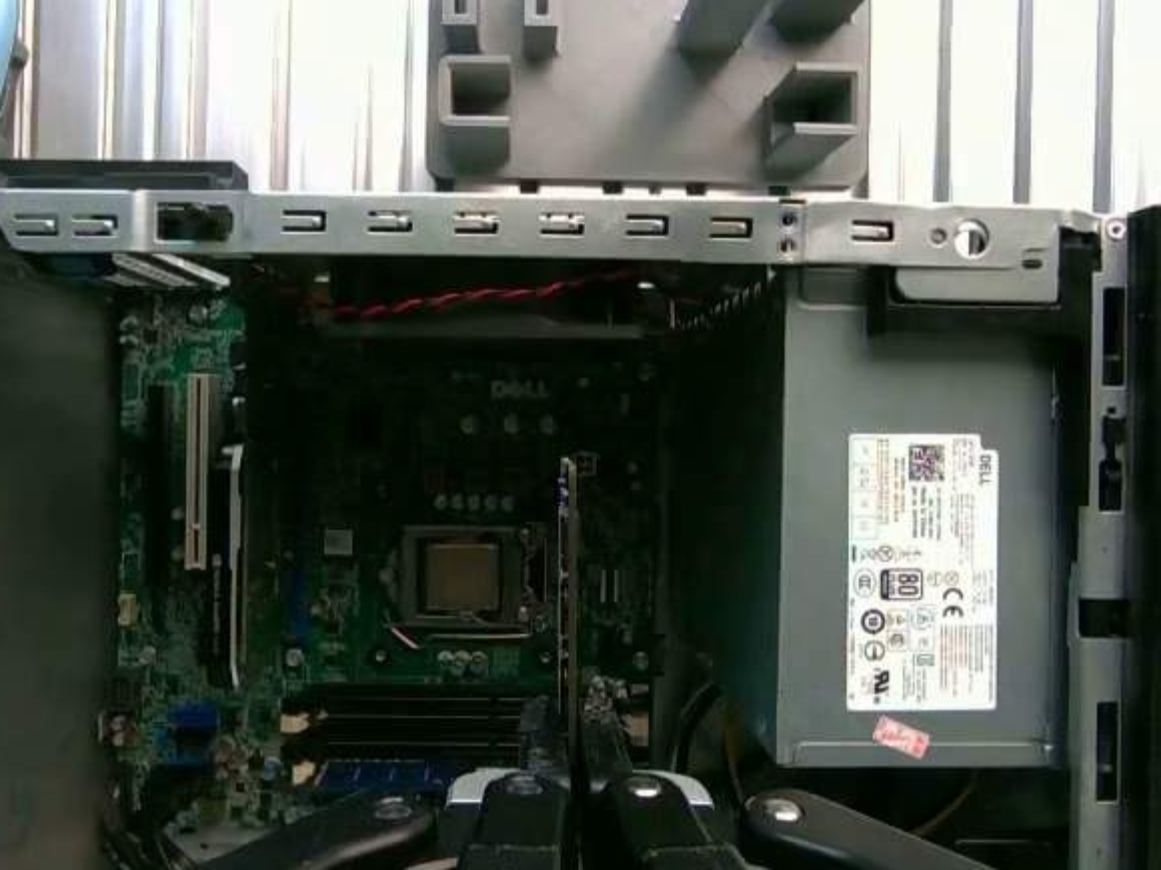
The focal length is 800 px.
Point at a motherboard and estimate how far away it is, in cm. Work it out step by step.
Location: (345, 609)
Endpoints: (120, 559), (654, 583)
Span in the image = √((654 − 120)² + (583 − 559)²) = 535 px
True span ≈ 24.2 cm
Distance = focal length × true span ÷ span in the image = 800 × 24.2 ÷ 535 = 36.2 cm
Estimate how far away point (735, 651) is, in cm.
26.5
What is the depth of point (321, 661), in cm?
35.9
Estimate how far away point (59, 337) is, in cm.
31.7
